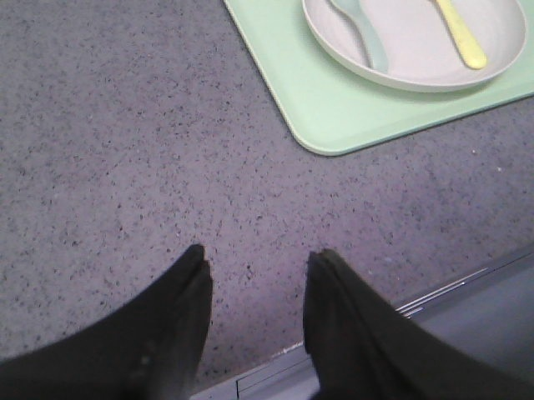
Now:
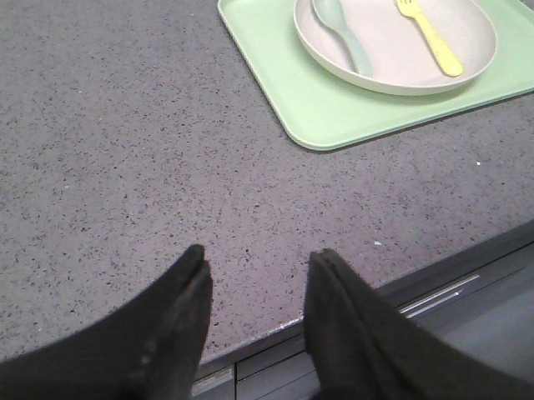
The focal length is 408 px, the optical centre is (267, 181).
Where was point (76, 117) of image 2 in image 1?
[65, 114]
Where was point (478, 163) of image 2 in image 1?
[499, 169]
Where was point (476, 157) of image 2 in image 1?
[497, 162]
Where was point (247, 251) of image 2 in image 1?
[248, 267]
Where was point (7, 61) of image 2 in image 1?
out of view
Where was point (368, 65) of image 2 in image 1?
[383, 56]
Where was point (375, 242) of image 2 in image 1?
[386, 258]
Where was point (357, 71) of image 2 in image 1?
[371, 63]
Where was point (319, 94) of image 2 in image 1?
[328, 88]
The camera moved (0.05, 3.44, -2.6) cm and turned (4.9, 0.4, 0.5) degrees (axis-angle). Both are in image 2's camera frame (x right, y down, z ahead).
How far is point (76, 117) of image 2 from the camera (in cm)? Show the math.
Same point in image 1: (65, 114)
Lens distortion: small
With the camera's turn undone = (65, 114) rotated by (-4.9, -0.4, -0.5) degrees = (63, 151)
Shift in y = 151 − 117 = 34 px
Pixels from centre = 151 − 181 = -30 px
Depth = (focal length × move down − pixels from centre × move ahead) ÷ shift = (408 × 3.44 − (-30) × (-2.6)) ÷ 34 = (1403.52 − 78) ÷ 34 = 1325.52 ÷ 34 = 39.0 cm
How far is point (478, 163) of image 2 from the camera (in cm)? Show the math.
Same point in image 1: (499, 169)
Lens distortion: small
With the camera's turn undone = (499, 169) rotated by (-4.9, -0.4, -0.5) degrees = (495, 202)
Shift in y = 202 − 163 = 39 px
Pixels from centre = 202 − 181 = 21 px
Depth = (focal length × move down − pixels from centre × move ahead) ÷ shift = (408 × 3.44 − 21 × (-2.6)) ÷ 39 = (1403.52 − (-54.6)) ÷ 39 = 1458.12 ÷ 39 = 37.4 cm
